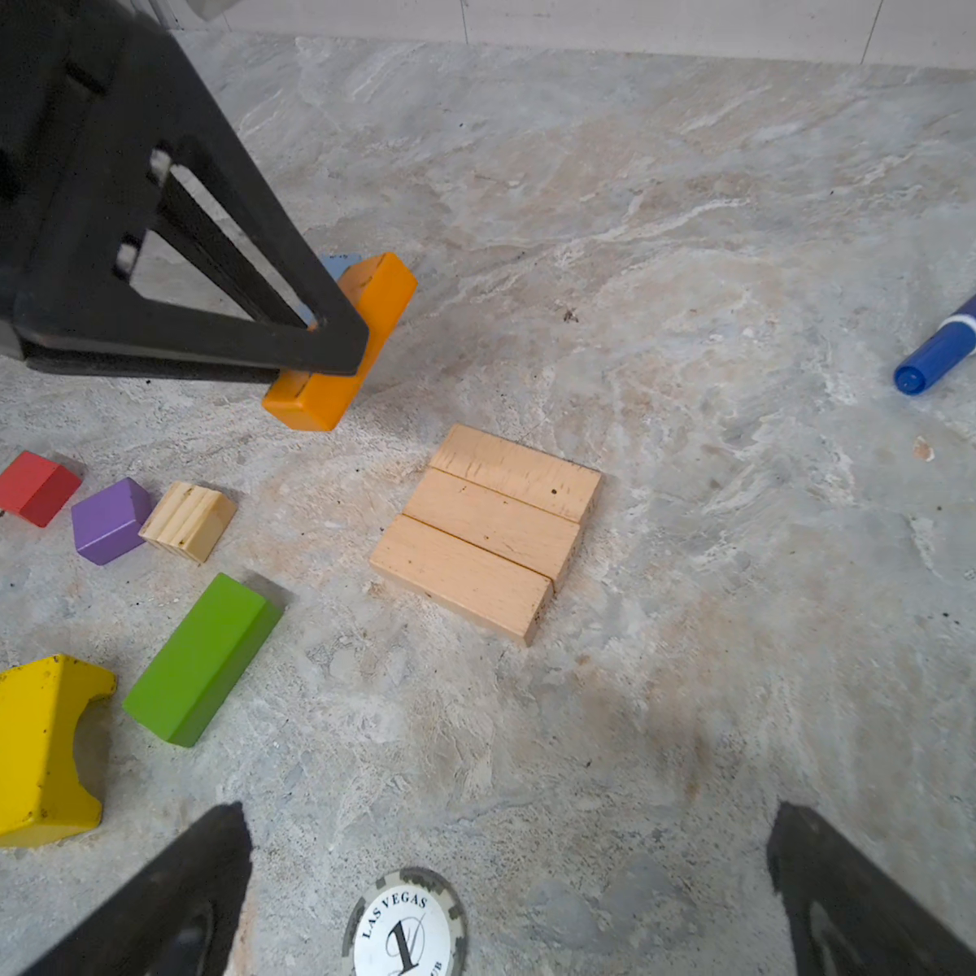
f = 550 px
what's the camera-frame offset from the green bar at (200, 660) to the red cube at (32, 485) (left/right, up/down, forward/back)?
0.120 metres to the left, 0.070 metres up and 0.061 metres forward
Going from the orange block at (383, 307) to the poker chip at (403, 924), what are the camera-frame left/right, up/down and forward/back distances?
0.007 metres to the right, 0.188 metres down and 0.001 metres forward
